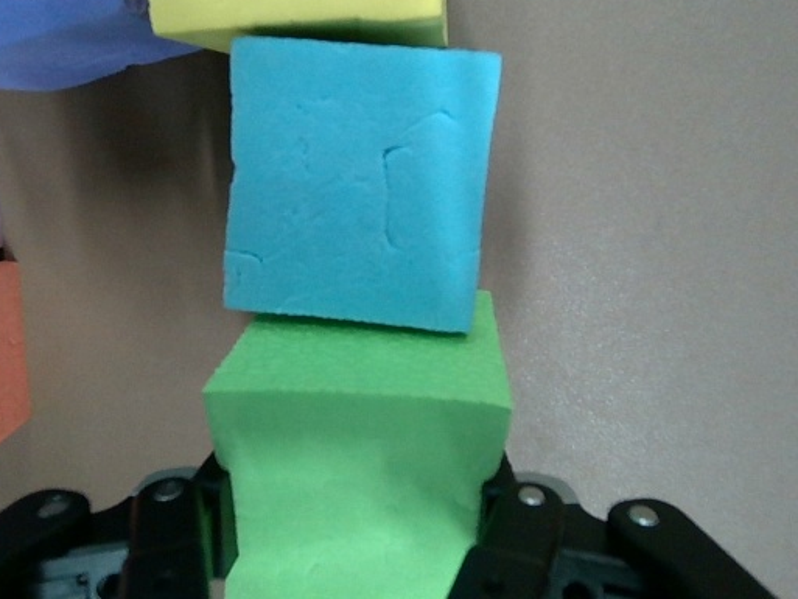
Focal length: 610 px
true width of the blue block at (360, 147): 2.1 inches
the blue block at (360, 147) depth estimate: 5.1 inches
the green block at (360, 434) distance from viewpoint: 4.8 inches
